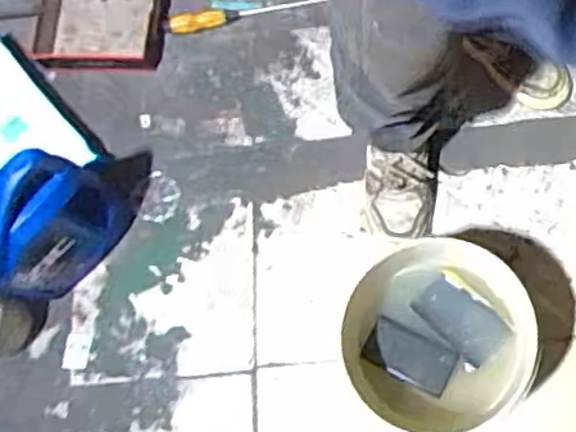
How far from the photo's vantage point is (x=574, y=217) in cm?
123.3

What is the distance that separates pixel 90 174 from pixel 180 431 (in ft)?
1.525

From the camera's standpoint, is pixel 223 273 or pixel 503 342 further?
pixel 223 273

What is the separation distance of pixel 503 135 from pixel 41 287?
0.831 m

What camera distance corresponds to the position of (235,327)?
1.326 meters

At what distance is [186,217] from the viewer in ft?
4.567

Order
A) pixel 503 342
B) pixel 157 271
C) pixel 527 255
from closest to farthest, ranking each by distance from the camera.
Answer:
pixel 503 342
pixel 527 255
pixel 157 271

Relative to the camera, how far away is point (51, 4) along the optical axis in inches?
61.12

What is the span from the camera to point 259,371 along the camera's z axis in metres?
1.295

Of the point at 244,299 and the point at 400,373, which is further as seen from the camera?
the point at 244,299

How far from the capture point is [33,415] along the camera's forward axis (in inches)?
54.12

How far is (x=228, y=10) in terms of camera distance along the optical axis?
4.746 ft

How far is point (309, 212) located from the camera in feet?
4.408

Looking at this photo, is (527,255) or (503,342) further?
(527,255)

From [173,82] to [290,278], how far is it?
1.467 ft

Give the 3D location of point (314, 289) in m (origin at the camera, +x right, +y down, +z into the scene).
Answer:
(0.052, 0.125, 1.307)

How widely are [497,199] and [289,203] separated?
373 millimetres

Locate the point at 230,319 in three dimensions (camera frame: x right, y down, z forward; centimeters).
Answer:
(-9.0, 17.5, 133.0)

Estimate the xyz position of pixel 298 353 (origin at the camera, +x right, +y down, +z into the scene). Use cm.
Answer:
(2.4, 22.9, 128.8)

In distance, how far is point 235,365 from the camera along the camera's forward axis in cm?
130.9

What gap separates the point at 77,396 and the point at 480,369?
0.694 meters

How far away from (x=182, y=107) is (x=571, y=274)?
781 mm

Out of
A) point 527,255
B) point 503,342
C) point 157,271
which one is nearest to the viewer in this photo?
point 503,342
